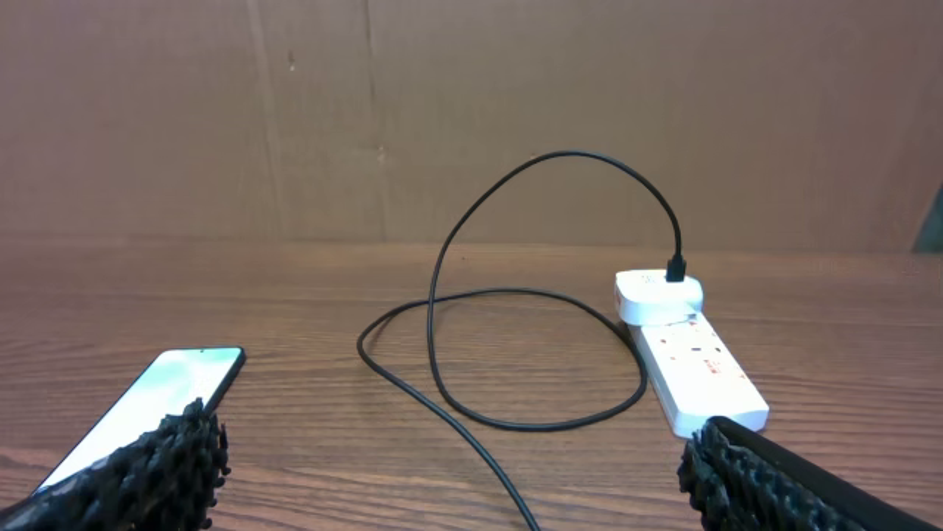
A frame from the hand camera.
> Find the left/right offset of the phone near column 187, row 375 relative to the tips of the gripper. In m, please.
Left by 0.229 metres
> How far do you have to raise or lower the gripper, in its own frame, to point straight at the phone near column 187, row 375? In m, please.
Down by 0.172 metres
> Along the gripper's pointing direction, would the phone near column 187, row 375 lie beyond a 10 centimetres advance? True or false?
True
